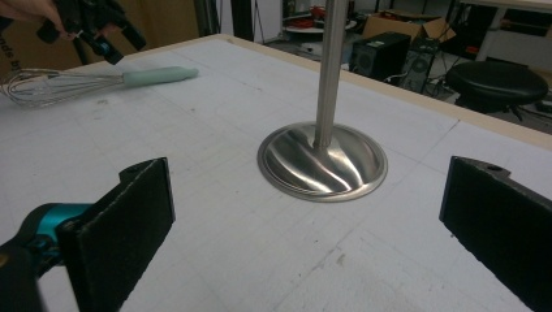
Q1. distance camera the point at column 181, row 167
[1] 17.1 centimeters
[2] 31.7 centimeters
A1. 2

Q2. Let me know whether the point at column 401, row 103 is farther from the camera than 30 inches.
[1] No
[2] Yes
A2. 1

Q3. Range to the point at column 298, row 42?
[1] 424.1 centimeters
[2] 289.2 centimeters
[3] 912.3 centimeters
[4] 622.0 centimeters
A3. 2

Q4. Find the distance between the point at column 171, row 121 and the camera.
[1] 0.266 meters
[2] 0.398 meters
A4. 2

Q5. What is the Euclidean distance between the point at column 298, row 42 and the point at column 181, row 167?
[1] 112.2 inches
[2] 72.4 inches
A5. 1

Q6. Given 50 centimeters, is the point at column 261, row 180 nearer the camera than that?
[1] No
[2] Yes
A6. 2

